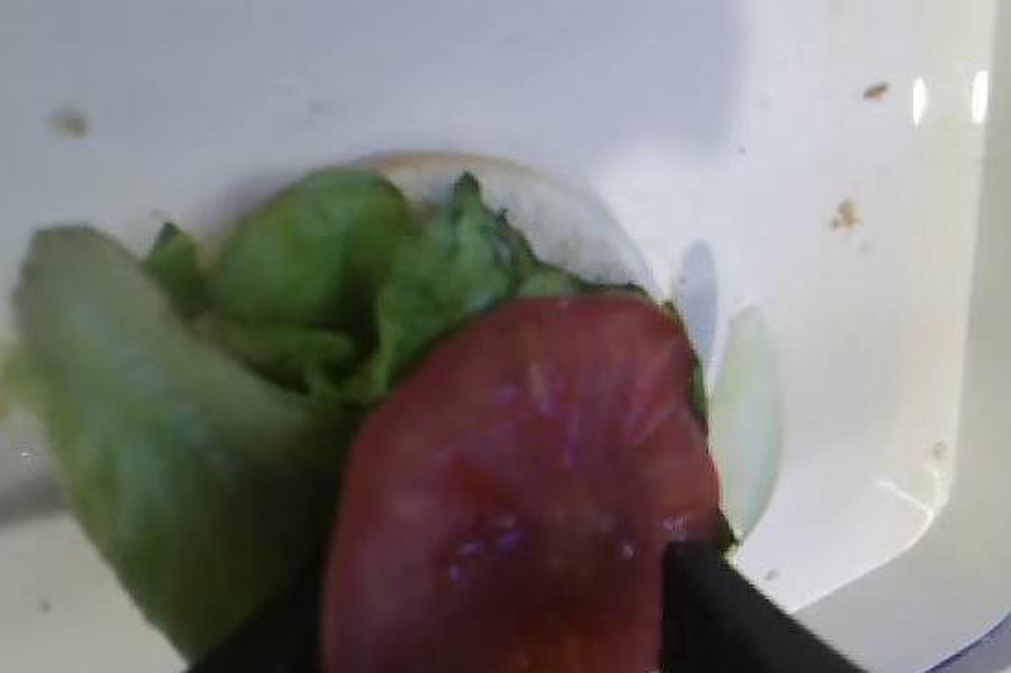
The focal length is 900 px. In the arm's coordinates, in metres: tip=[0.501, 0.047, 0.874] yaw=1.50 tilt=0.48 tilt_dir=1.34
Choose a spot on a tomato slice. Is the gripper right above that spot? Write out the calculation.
Tomato slice: at (510, 554)
Where the gripper would land: (518, 609)
Gap right in the image ≈ -0.006 m
Gap up in the image ≈ 0.018 m
Image right, in the arm's axes = (cos(yaw), sin(yaw)) = (cos(1.50), sin(1.50)) = (0.071, 0.997)
Image up, in the arm's axes = (-sin(yaw), cos(yaw)) = (-0.997, 0.071)
Move = gap right * image right + gap up * image up = -0.006 * (0.071, 0.997) + 0.018 * (-0.997, 0.071) = (-0.018, -0.005) m
Target = tip + move = (0.501, 0.047) + (-0.018, -0.005) = (0.483, 0.042) m
Distance to move = sqrt((-0.018)^2 + (-0.005)^2) = 0.019 m
Lined up (within 0.02 m)? 0.019 < 0.02, so yes
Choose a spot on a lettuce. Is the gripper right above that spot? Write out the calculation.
Lettuce: at (141, 463)
Where the gripper would land: (518, 609)
Gap right in the image ≈ -0.041 m
Gap up in the image ≈ 0.028 m
Image right, in the arm's axes = (cos(yaw), sin(yaw)) = (cos(1.50), sin(1.50)) = (0.071, 0.997)
Image up, in the arm's axes = (-sin(yaw), cos(yaw)) = (-0.997, 0.071)
Move = gap right * image right + gap up * image up = -0.041 * (0.071, 0.997) + 0.028 * (-0.997, 0.071) = (-0.031, -0.039) m
Target = tip + move = (0.501, 0.047) + (-0.031, -0.039) = (0.470, 0.008) m
Distance to move = sqrt((-0.031)^2 + (-0.039)^2) = 0.050 m
Lined up (within 0.02 m)? 0.050 >= 0.02, so no
